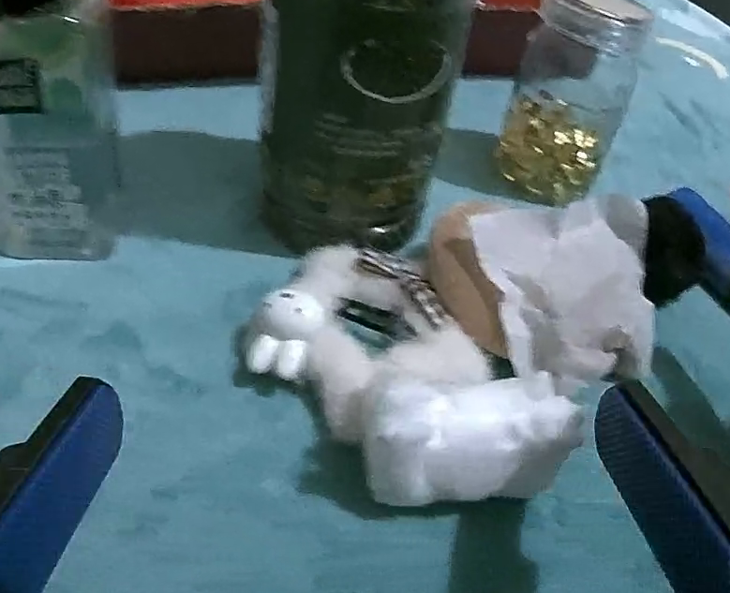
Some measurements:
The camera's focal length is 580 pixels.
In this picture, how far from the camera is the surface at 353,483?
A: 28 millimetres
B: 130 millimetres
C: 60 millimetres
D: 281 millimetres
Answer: B
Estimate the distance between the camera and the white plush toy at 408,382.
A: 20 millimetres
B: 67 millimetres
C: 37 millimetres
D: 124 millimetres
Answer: D
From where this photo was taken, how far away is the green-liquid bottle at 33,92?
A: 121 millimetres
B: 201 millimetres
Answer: A
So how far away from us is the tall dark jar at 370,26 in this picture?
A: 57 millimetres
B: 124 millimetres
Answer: B
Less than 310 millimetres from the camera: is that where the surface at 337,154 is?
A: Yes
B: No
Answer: A
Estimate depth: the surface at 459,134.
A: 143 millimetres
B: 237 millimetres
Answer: B
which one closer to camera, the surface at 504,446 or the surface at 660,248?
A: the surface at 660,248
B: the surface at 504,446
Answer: B
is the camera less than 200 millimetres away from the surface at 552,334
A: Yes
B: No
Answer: A
